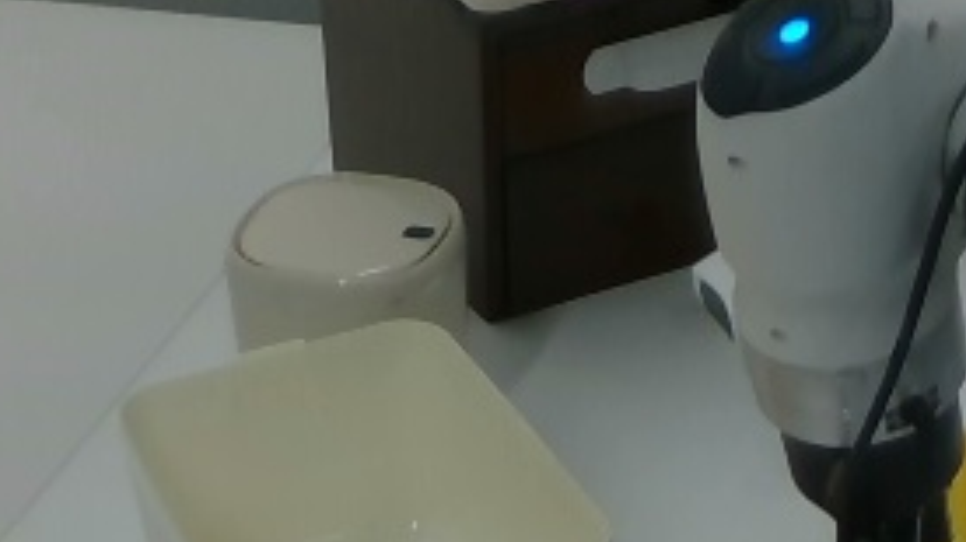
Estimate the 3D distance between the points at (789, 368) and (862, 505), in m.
0.089
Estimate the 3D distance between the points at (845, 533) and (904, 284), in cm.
14.3
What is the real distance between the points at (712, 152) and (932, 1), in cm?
9.2
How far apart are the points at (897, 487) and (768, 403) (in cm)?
6.7
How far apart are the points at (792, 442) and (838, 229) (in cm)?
13.9
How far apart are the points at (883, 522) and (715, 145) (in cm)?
20.8
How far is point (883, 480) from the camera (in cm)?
87.6
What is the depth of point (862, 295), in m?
0.794
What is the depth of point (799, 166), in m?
0.749
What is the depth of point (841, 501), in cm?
89.2
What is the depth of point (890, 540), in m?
0.911
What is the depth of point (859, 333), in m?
0.808
